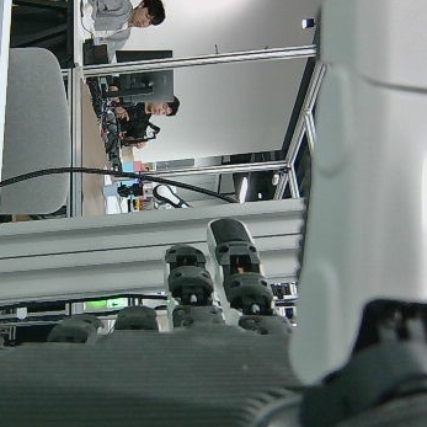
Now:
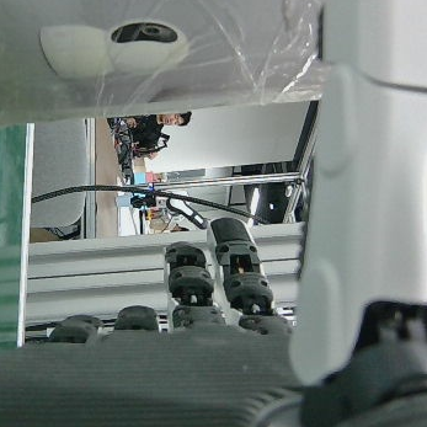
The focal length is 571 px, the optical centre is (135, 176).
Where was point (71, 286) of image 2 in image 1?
[44, 264]
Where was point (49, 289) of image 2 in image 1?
[22, 268]
